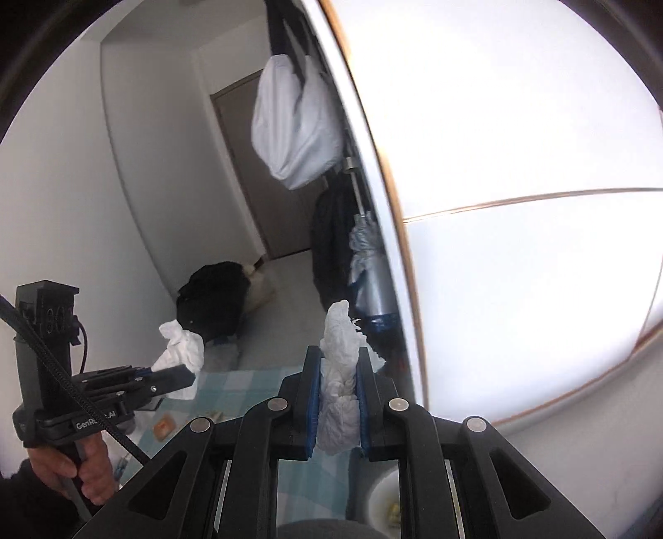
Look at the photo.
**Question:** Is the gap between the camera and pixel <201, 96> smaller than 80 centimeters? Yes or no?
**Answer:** no

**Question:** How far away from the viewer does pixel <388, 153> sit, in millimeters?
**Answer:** 260 millimeters

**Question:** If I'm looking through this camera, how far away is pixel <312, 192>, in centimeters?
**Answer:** 242.3 centimeters

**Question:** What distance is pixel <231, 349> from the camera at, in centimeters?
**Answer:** 129.2 centimeters

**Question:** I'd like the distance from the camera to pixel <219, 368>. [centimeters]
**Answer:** 113.0 centimeters

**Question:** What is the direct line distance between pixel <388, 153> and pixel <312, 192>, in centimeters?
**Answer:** 233.0 centimeters

